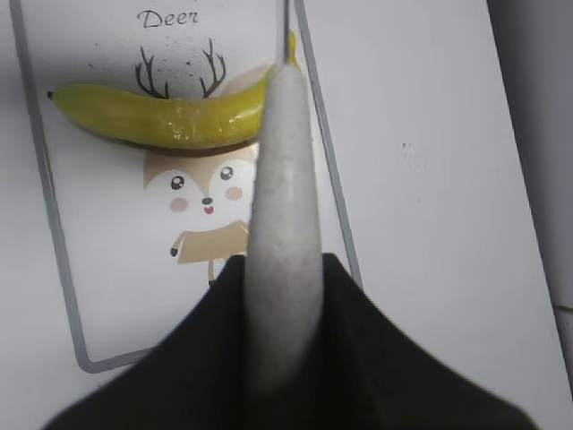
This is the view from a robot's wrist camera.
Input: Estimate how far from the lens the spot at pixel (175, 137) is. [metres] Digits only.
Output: 0.321
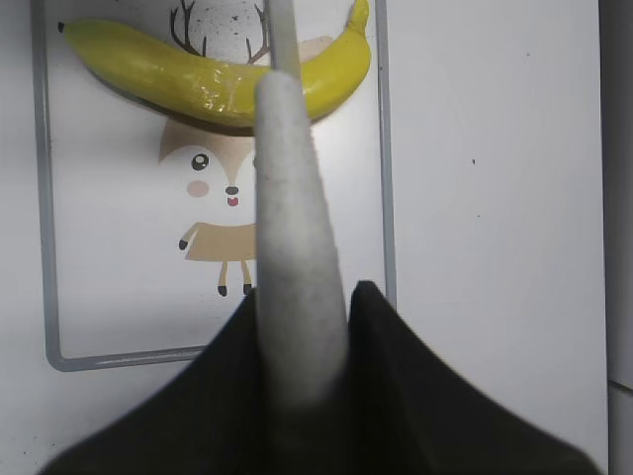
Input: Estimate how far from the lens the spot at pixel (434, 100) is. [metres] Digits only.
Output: 0.348
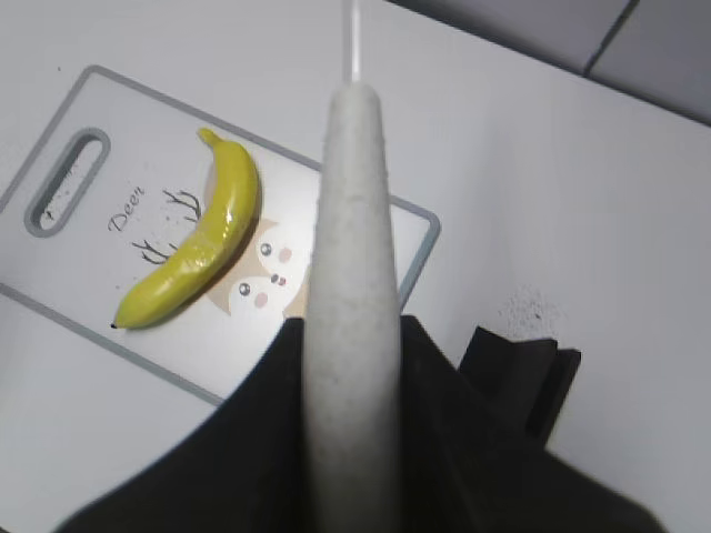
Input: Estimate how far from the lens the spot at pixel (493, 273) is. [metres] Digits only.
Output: 0.456
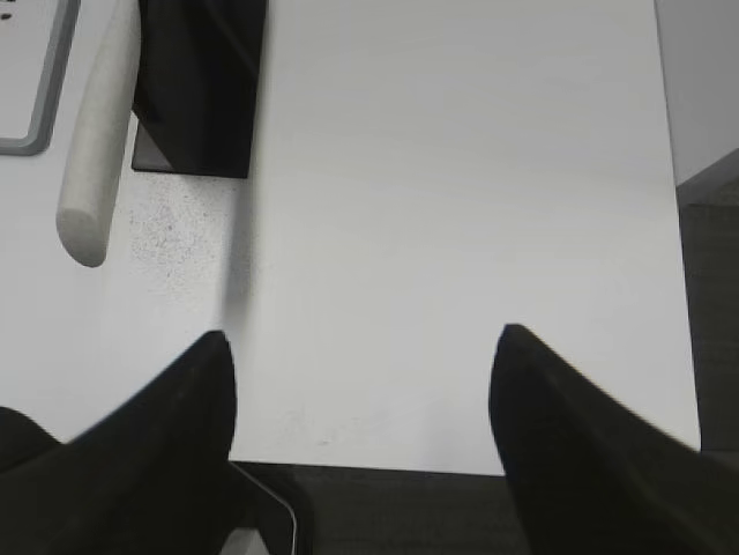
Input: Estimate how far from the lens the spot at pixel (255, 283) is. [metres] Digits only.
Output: 0.375
